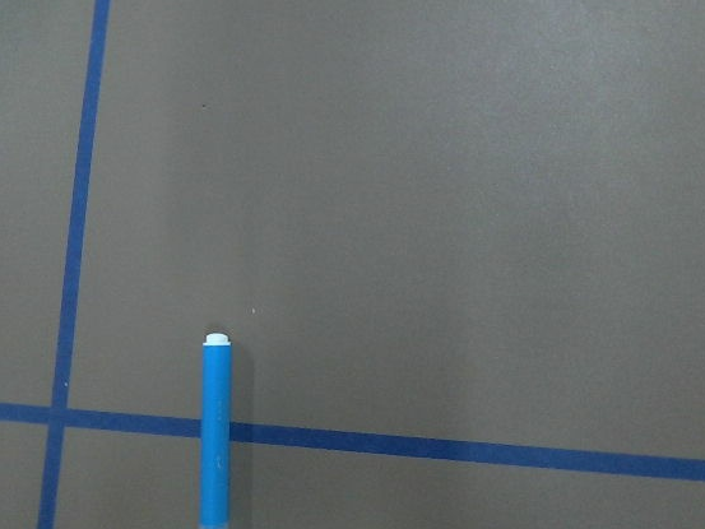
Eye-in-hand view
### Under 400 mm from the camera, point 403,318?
Yes.

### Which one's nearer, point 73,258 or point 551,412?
Point 551,412.

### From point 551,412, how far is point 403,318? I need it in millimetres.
88 mm.

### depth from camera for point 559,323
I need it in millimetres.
304 mm.

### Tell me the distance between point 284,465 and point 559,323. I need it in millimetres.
162 mm.

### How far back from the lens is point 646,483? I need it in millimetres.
289 mm.

